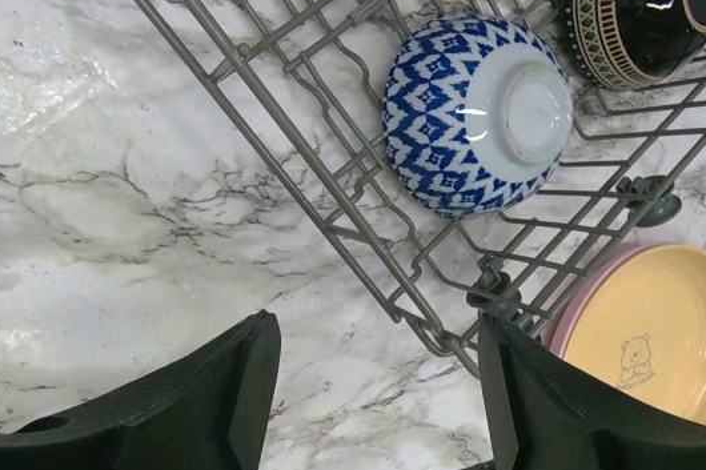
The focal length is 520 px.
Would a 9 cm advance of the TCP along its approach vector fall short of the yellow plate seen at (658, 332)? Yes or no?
Yes.

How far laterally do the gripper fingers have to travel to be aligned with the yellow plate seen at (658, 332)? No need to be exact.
22 cm right.

